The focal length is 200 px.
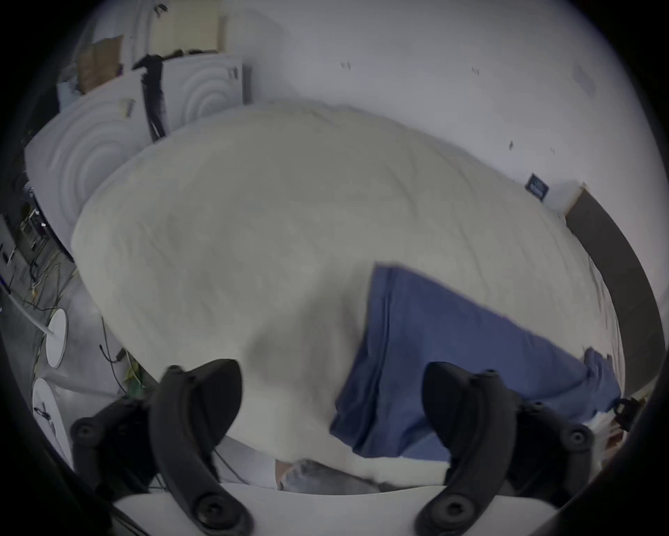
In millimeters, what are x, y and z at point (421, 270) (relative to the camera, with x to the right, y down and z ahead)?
(103, 2, 222)

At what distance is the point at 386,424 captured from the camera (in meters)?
0.125

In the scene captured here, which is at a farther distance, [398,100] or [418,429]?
[398,100]

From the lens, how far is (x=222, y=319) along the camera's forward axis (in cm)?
16.1

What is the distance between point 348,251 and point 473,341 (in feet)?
0.572

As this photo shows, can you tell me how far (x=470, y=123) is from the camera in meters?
0.688

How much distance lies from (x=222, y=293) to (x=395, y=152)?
0.496 metres

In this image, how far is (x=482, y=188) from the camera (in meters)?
0.444

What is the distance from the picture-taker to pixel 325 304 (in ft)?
0.603

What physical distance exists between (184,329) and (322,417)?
0.482 feet

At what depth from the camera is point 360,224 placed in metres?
0.251

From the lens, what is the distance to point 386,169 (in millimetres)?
359

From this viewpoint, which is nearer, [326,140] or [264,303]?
[264,303]

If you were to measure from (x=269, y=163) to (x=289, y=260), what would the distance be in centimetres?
23.0

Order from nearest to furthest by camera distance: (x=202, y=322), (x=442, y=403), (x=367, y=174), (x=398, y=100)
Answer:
(x=442, y=403)
(x=202, y=322)
(x=367, y=174)
(x=398, y=100)

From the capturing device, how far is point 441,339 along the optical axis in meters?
0.169

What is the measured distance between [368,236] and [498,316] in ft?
0.658

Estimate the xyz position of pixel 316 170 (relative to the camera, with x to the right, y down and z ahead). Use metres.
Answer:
(-0.032, -0.173, 0.319)

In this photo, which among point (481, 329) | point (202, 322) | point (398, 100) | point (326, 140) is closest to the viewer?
point (202, 322)

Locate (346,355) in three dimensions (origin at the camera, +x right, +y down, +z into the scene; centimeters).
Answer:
(1.0, 7.4, 16.0)

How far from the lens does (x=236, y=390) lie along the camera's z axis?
81 mm

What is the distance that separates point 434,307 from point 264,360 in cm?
17.0

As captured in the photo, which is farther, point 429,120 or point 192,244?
point 429,120
